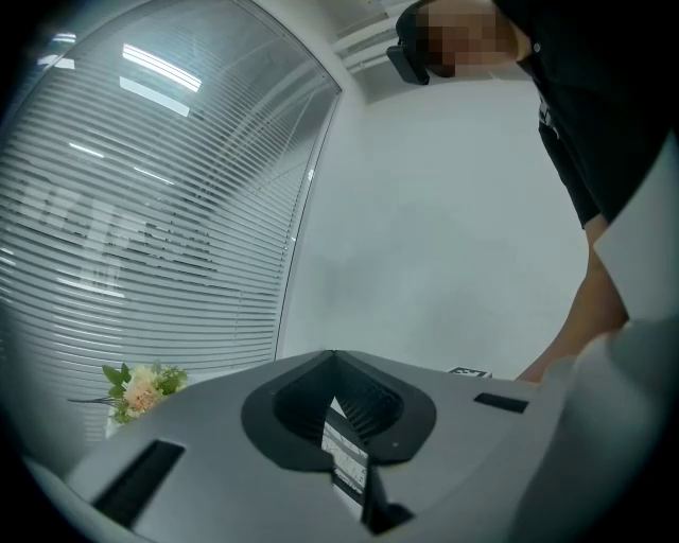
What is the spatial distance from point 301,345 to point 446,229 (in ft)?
2.646

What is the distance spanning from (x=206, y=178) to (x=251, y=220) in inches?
7.70

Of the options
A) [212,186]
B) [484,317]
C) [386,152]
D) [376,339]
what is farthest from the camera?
[386,152]

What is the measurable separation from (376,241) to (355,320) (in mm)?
401

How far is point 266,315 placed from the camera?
547mm

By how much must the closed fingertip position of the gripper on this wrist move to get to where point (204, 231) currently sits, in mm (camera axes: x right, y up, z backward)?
(-393, 168, -260)

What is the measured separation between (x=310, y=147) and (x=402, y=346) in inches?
39.91

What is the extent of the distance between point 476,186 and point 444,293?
54.1 cm

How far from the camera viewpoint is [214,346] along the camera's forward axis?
1.293 ft

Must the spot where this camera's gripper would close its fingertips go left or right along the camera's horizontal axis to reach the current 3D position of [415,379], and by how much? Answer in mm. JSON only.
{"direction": "right", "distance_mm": 28}

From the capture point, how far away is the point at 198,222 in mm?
355

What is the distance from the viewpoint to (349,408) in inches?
3.18

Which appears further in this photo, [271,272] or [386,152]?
[386,152]

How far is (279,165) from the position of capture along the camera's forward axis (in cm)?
54.8

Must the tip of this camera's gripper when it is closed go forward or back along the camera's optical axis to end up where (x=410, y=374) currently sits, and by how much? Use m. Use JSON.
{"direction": "back", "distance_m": 0.043}

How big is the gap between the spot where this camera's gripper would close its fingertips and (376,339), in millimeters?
647

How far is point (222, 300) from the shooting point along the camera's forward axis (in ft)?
1.386

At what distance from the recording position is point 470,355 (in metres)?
0.478

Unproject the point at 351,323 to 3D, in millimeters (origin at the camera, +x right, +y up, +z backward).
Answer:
(61, -256, -758)

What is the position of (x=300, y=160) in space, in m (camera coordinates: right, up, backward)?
(-0.174, 0.504, -0.628)

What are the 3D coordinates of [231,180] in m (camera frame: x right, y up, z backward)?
(-0.342, 0.291, -0.413)

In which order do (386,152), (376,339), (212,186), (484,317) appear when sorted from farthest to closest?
(386,152), (376,339), (484,317), (212,186)

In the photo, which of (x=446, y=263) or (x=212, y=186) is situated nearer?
(x=212, y=186)

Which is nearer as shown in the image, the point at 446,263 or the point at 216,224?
the point at 216,224

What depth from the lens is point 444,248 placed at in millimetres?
603

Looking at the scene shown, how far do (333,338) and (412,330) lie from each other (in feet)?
1.293

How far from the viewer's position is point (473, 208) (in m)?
0.559
